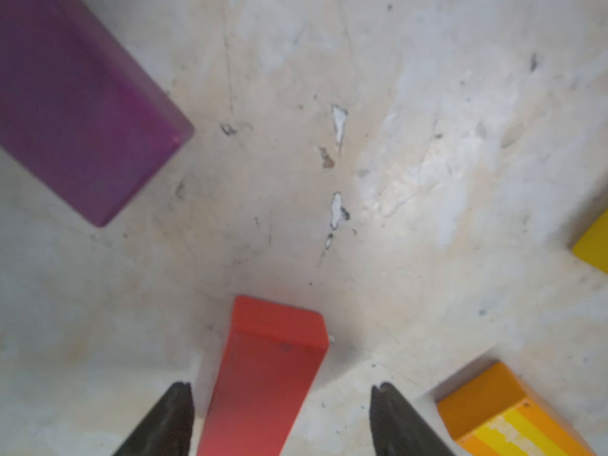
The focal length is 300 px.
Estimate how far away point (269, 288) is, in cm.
9.0
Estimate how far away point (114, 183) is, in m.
0.063
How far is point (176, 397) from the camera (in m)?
0.083
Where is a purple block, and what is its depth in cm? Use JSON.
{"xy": [16, 68], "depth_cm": 5.5}
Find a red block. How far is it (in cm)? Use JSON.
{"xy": [263, 383], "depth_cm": 8.7}
